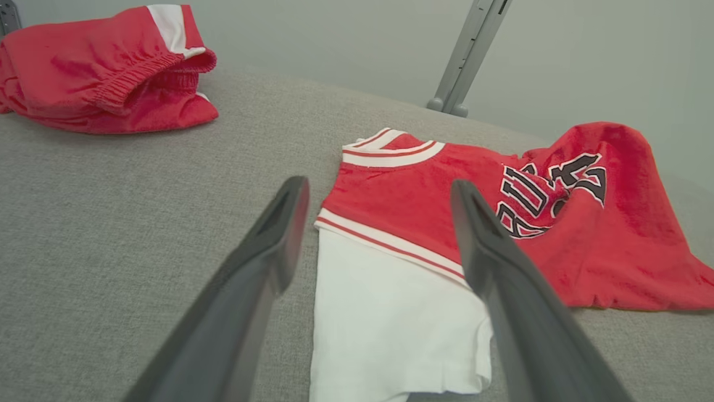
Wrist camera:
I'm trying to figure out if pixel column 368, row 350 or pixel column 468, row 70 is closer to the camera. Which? Pixel column 368, row 350
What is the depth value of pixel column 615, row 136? 35.9 centimeters
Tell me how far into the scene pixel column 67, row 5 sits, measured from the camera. 73.7 centimeters
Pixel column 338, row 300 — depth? 23.7 centimeters
